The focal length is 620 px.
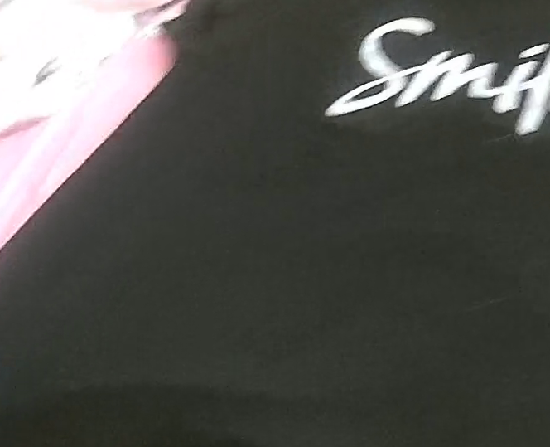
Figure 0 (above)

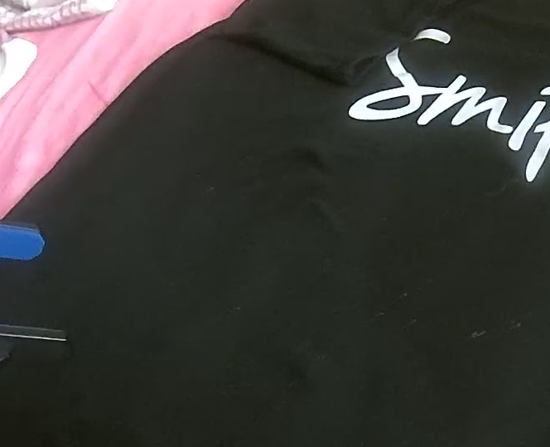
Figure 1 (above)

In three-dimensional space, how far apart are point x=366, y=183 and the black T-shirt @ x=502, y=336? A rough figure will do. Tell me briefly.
About 11 cm apart.
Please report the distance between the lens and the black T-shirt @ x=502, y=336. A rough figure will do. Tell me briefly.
22 cm.
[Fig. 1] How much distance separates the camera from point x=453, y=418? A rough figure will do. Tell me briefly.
The camera is 20 cm from point x=453, y=418.
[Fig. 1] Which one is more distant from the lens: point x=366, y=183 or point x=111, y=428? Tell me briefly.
I think point x=366, y=183.
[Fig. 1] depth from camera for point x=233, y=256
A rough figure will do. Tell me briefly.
About 29 cm.
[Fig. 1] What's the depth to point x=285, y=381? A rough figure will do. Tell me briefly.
Roughly 24 cm.
